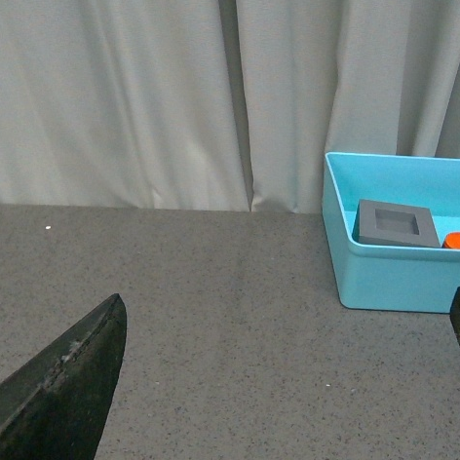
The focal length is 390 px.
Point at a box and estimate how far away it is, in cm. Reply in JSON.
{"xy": [378, 277], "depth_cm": 43.0}
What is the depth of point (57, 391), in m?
0.07
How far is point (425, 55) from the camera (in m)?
0.53
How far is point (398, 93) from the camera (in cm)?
53.6
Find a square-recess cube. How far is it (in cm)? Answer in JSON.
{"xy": [382, 223], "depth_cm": 48.6}
